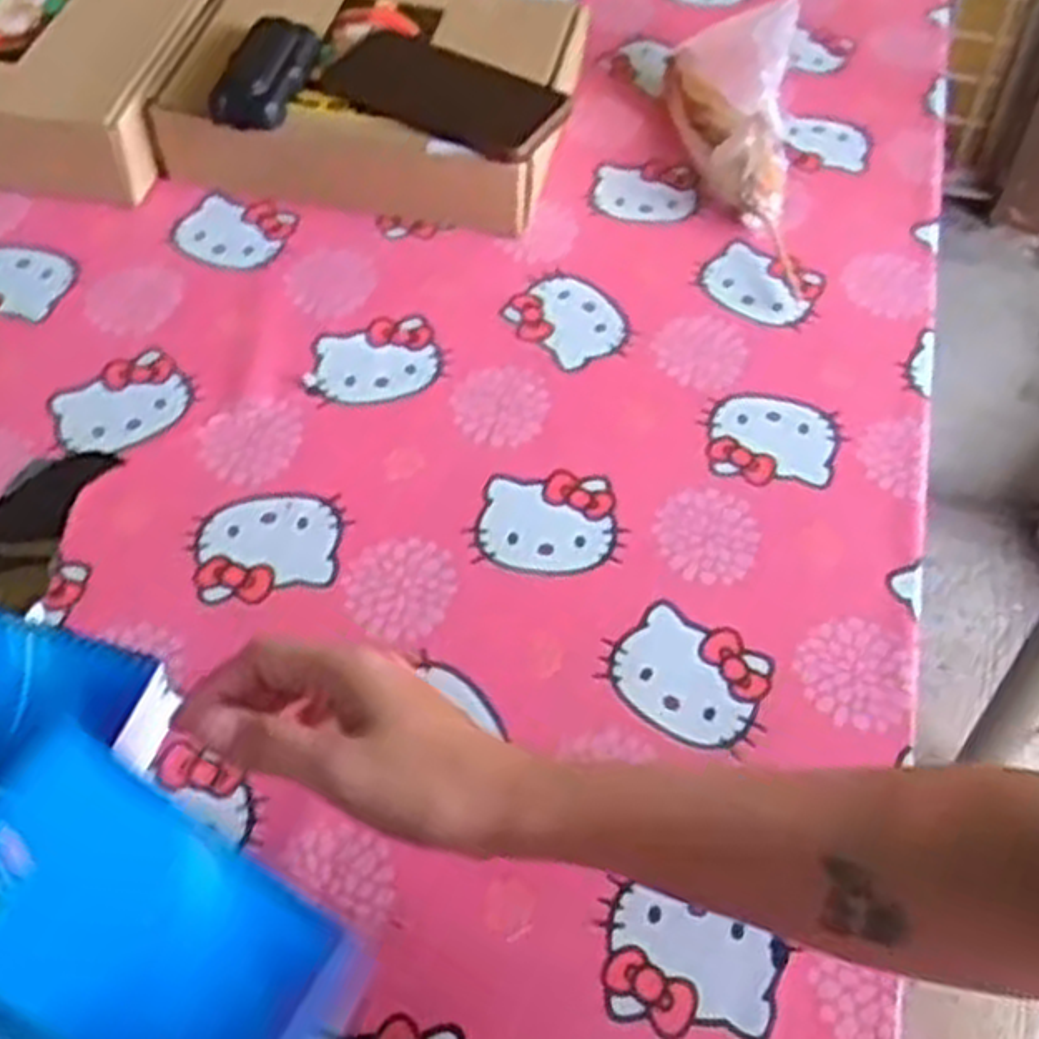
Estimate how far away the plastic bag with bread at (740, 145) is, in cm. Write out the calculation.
Opposite edges: (794, 0), (796, 294)
Actual size ≈ 21.9 cm
Apparent size = √((796 − 794)² + (294 − 0)²) = 294 px
Focal length ≈ 1240 px
Distance from the camera = focal length × actual size ÷ apparent size = 1240 × 21.9 ÷ 294 = 92.4 cm
